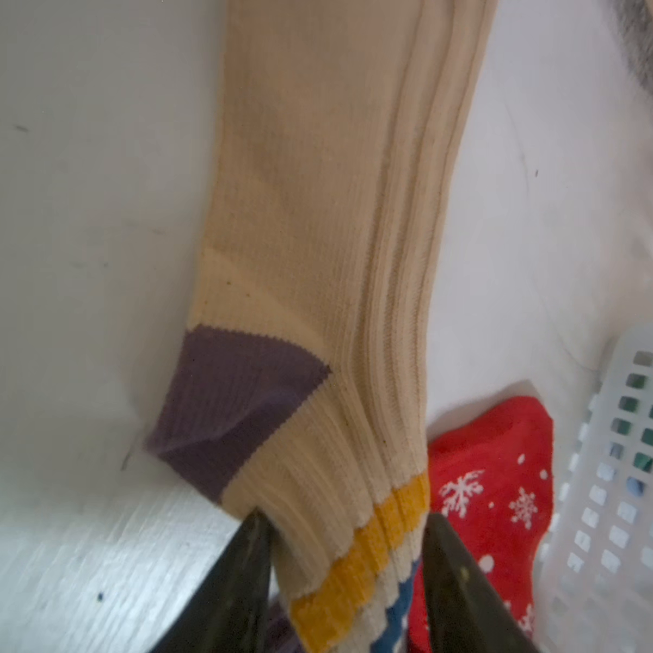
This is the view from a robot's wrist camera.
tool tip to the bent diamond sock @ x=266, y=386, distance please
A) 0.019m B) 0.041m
B
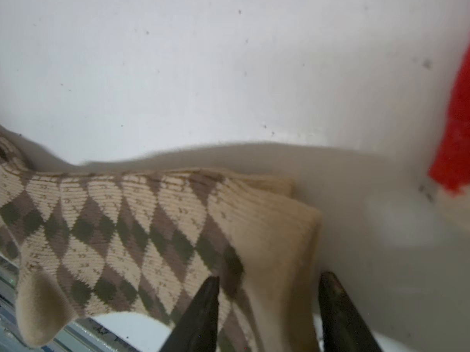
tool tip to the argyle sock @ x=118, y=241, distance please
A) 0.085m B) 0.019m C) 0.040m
A
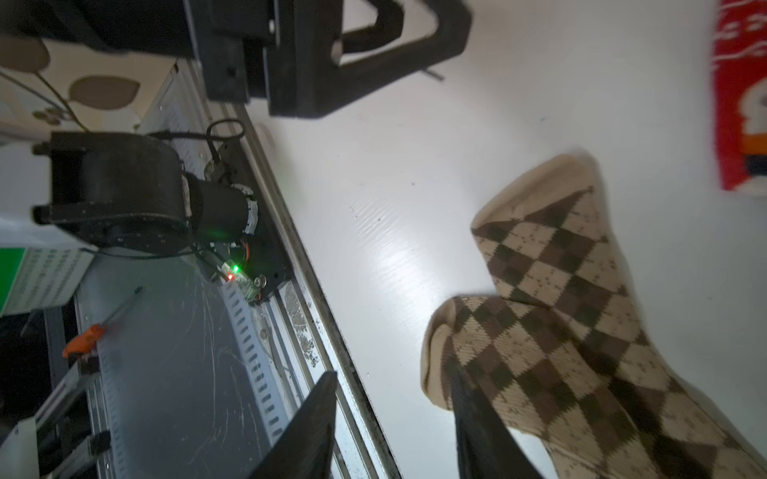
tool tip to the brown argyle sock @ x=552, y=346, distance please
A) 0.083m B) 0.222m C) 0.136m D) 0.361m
C
